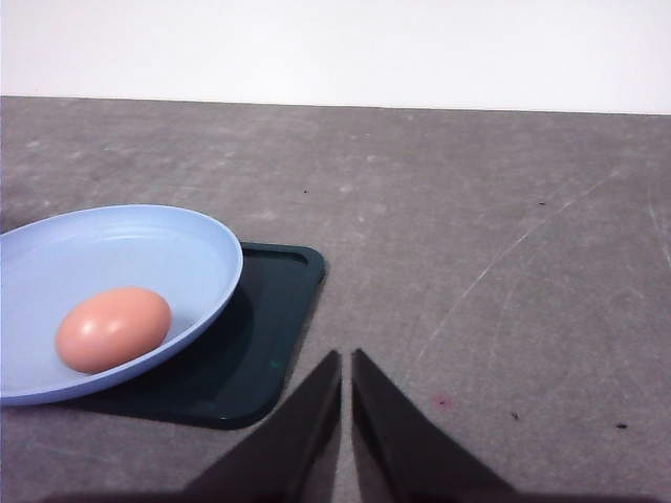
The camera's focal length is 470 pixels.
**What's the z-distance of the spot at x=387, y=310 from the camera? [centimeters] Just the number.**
32.4

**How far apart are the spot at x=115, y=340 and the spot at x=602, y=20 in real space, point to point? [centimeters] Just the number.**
68.2

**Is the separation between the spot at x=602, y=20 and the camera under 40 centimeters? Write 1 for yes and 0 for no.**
0

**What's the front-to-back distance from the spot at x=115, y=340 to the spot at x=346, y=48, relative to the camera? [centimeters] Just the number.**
43.6

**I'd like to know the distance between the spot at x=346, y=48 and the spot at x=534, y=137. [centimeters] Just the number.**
29.1

